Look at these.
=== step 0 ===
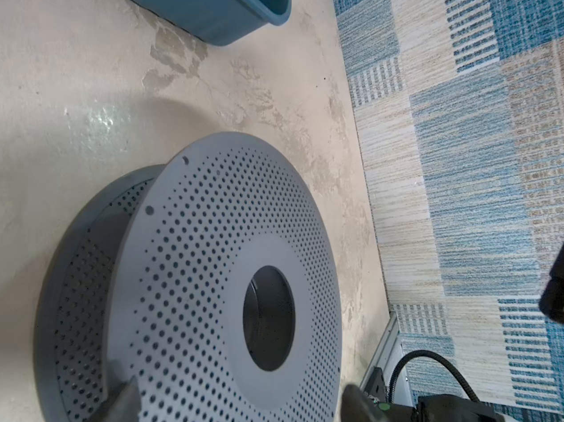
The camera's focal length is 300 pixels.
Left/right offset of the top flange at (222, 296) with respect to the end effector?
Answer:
Looks like 0.7 cm left.
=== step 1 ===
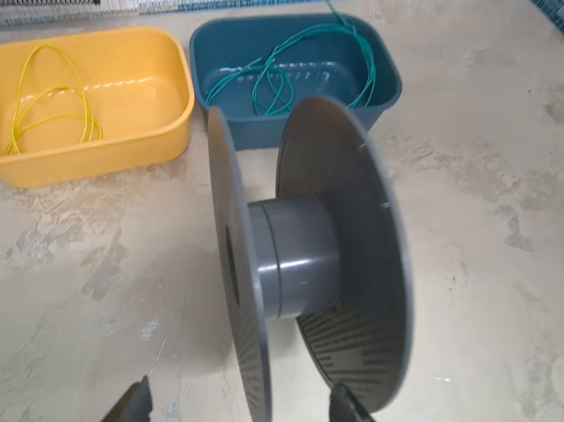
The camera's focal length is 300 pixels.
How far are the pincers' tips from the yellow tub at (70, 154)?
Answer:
29.1 cm in a straight line.
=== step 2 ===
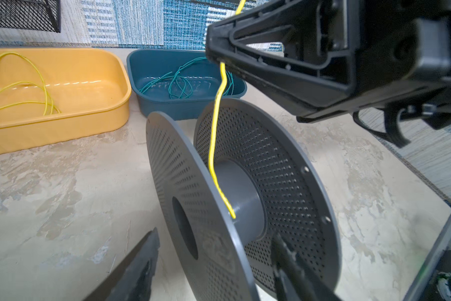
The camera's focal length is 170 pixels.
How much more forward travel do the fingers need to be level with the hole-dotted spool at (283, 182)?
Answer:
It's 3.1 cm.
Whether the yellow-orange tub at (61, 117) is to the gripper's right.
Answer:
nope
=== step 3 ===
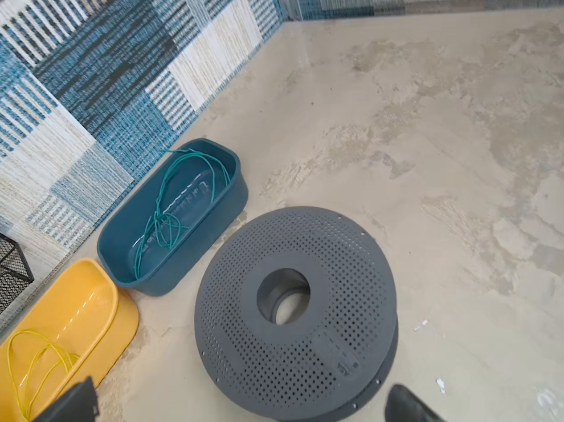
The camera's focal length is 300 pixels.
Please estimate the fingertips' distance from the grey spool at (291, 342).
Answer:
Around 18.5 cm to the grey spool at (291, 342).
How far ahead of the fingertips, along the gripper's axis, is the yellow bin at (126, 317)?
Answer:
Around 25.7 cm to go.
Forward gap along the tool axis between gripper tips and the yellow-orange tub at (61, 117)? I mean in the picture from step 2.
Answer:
Looks like 16.3 cm.
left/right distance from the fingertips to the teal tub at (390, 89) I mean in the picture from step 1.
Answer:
18.8 cm right, approximately.
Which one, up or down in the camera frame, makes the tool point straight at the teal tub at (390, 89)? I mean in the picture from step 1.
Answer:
In the picture, up.
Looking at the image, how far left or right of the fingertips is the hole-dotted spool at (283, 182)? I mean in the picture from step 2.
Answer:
4.9 cm right to line up with the hole-dotted spool at (283, 182).
